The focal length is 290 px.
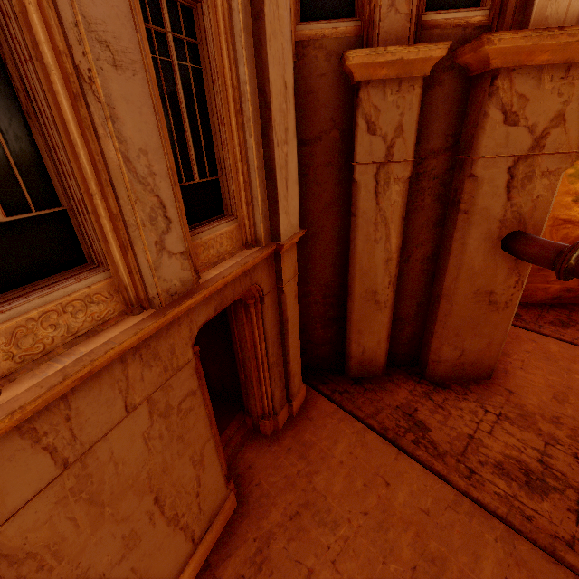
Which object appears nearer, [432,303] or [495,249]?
[495,249]

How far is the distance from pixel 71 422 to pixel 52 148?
2.41 m

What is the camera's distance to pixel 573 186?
9836 mm

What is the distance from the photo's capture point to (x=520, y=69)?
4902 millimetres

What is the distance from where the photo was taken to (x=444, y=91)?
5.58m

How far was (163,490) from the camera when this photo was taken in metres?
3.81

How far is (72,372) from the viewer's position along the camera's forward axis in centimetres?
241

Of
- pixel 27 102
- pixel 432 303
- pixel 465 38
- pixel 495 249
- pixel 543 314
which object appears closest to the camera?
pixel 27 102

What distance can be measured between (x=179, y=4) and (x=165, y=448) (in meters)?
5.40

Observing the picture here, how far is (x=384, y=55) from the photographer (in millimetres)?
4867

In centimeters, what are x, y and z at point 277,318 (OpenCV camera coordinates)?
(-25, 61, 604)

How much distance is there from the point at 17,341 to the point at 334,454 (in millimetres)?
6117

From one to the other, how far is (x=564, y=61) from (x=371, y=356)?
6935 mm

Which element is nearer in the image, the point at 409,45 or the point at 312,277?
the point at 409,45

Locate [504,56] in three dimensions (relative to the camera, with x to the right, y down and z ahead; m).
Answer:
(3.49, -3.79, 4.71)

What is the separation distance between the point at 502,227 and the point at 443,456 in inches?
199

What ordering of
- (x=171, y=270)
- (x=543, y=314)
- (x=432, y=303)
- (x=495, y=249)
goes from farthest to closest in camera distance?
(x=543, y=314), (x=432, y=303), (x=495, y=249), (x=171, y=270)

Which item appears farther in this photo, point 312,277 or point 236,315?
point 312,277

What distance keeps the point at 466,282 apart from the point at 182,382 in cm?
639

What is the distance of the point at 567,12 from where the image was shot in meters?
4.72

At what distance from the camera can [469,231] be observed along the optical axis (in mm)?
6172

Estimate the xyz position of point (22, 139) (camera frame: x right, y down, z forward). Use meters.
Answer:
(-2.17, -1.21, 2.35)

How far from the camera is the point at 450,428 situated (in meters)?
6.84
